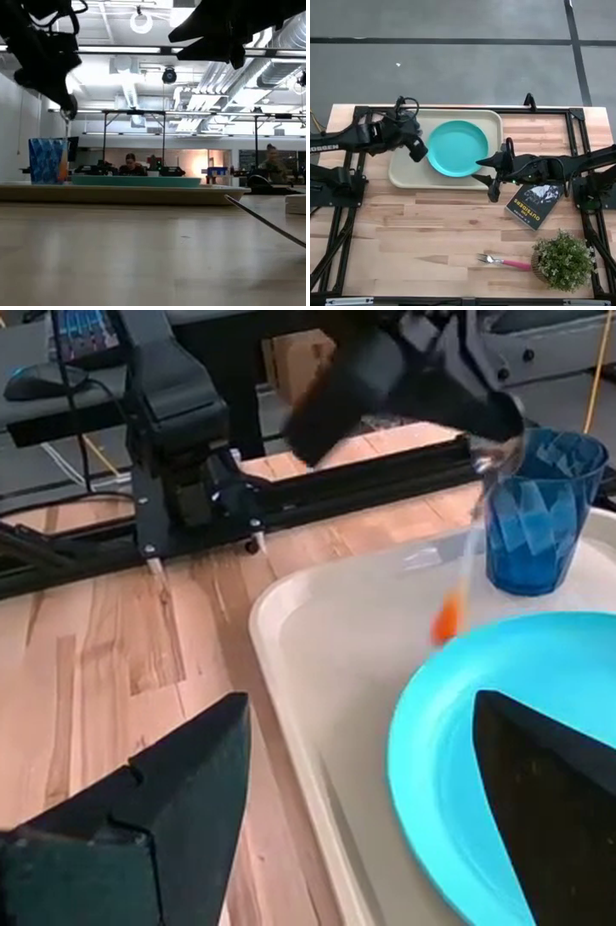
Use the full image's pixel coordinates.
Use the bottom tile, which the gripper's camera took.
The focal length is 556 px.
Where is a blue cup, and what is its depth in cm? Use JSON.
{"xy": [544, 512], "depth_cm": 38.6}
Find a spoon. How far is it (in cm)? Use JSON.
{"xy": [459, 583], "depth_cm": 48.2}
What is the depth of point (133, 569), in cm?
54.6
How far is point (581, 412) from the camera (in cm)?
283.8
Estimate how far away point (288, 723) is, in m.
0.370
